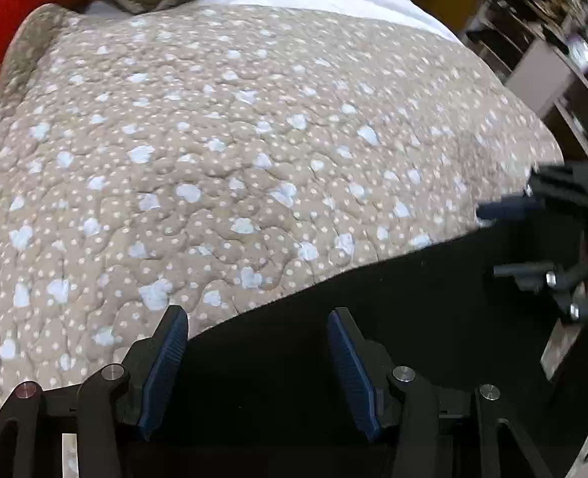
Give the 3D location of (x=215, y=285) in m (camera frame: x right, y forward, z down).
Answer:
(-0.040, 0.153, 0.024)

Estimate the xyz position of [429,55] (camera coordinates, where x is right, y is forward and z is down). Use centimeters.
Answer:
(20.8, 36.8, -26.6)

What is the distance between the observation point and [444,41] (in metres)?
0.439

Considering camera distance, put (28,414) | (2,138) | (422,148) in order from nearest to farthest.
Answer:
(28,414) < (2,138) < (422,148)

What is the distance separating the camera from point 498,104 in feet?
1.204

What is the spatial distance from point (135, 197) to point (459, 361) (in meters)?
0.217

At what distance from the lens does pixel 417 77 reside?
0.318 metres

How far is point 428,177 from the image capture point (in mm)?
233

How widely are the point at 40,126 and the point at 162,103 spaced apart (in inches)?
3.97

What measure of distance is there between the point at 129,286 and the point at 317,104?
19.1 centimetres

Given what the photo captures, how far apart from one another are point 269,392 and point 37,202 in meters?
0.173

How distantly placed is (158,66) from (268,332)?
0.227 meters

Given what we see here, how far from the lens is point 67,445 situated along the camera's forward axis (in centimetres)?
9.0

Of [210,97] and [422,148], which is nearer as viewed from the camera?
[210,97]

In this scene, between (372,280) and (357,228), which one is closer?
(372,280)

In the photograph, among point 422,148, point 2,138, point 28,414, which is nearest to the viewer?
point 28,414

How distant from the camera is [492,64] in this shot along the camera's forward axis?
1603mm

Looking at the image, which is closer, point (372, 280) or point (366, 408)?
point (366, 408)

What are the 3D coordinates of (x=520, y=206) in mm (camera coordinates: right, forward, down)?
(171, 185, -24)

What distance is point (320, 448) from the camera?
114mm

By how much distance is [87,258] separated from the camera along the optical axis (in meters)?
0.138

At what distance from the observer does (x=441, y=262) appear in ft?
0.609

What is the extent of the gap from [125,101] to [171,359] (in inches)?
7.73
